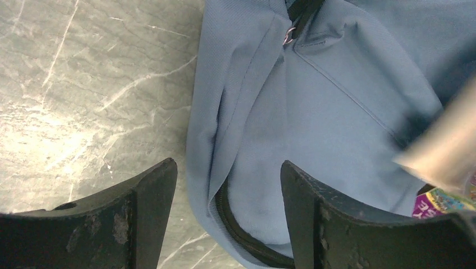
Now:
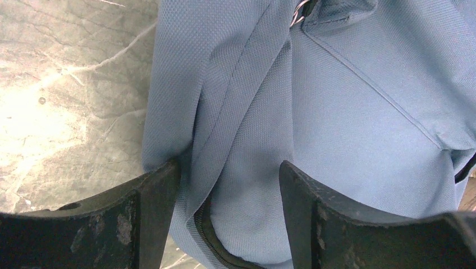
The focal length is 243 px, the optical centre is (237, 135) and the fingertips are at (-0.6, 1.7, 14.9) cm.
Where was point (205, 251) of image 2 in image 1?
[222, 229]
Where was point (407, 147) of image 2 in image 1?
[380, 148]
